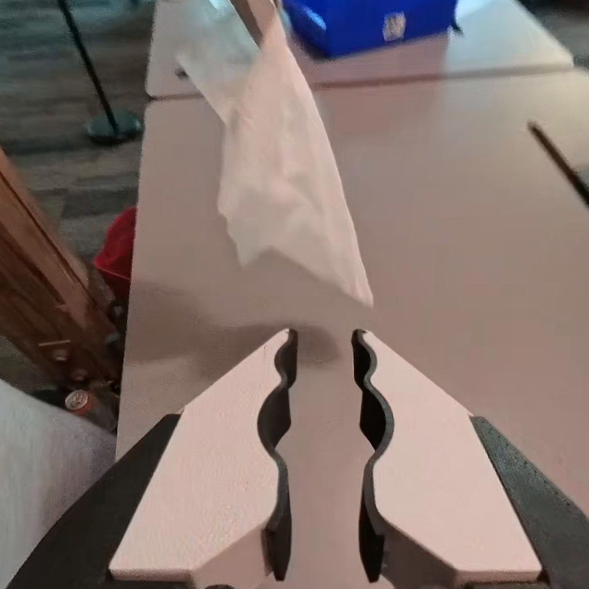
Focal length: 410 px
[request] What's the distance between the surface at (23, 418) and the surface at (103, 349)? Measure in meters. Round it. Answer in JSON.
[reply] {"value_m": 0.88}
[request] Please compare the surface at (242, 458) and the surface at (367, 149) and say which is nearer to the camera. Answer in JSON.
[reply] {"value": "surface at (242, 458)"}
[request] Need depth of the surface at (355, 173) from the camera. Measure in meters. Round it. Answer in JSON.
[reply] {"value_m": 0.62}
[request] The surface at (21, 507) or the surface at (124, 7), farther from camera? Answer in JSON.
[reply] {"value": "surface at (124, 7)"}
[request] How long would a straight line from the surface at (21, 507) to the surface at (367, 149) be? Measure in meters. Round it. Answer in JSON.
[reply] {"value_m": 0.60}
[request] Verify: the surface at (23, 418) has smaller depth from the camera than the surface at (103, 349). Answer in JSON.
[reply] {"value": true}
